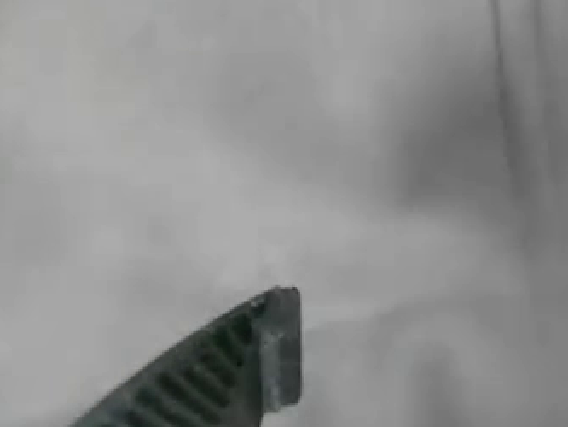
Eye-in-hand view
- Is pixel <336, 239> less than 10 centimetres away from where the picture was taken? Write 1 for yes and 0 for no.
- 0
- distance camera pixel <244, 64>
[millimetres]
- ~155 millimetres
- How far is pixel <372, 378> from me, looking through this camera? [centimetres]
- ~18.6 centimetres
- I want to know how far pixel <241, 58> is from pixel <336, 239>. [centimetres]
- ~4.5 centimetres
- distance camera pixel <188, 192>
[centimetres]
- ~16.8 centimetres
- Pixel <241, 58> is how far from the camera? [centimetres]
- ~15.4 centimetres
